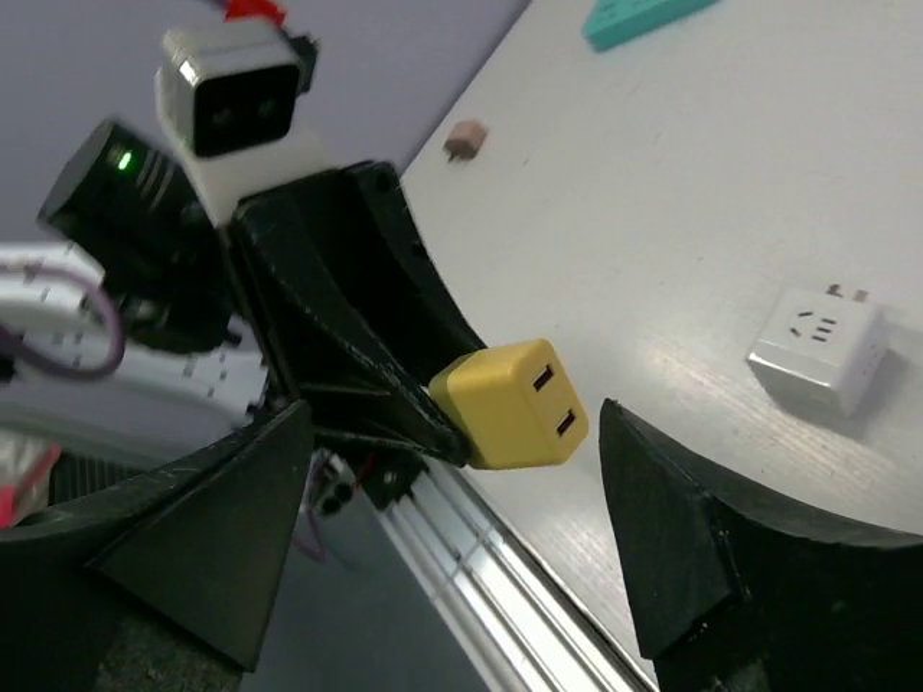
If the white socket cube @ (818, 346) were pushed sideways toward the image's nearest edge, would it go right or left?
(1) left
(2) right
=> (2) right
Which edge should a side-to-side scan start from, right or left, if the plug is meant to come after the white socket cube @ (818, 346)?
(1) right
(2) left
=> (1) right
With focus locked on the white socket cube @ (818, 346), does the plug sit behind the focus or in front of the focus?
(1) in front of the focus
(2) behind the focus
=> (1) in front of the focus
